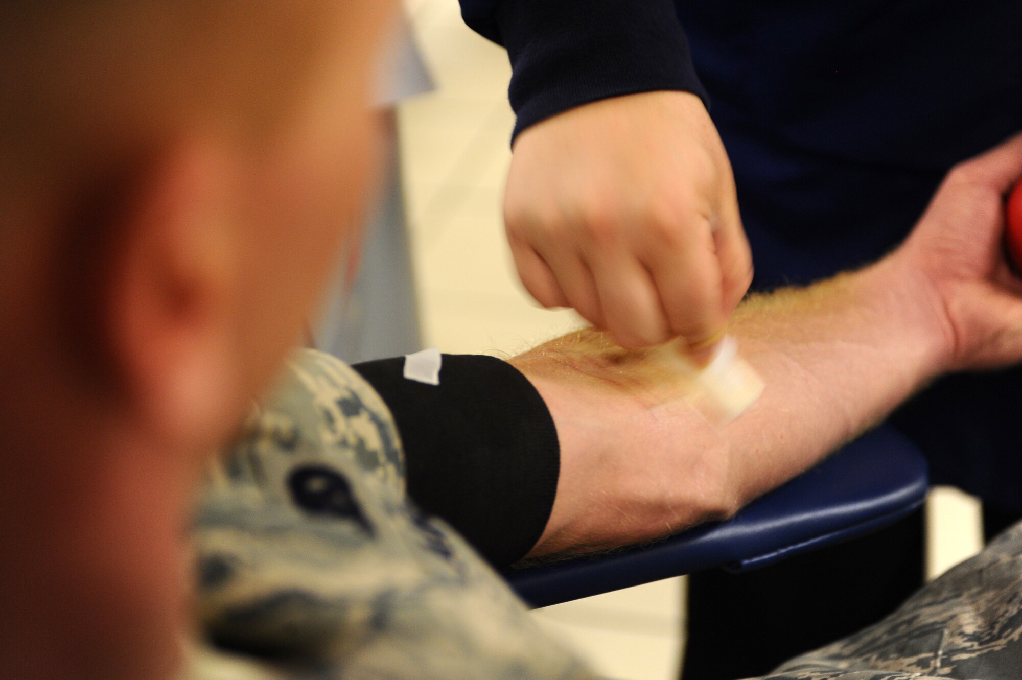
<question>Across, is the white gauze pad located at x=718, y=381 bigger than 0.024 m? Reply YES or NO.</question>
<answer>YES</answer>
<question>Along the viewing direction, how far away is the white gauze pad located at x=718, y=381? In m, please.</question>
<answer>By my estimate, the white gauze pad located at x=718, y=381 is 0.706 m from the camera.</answer>
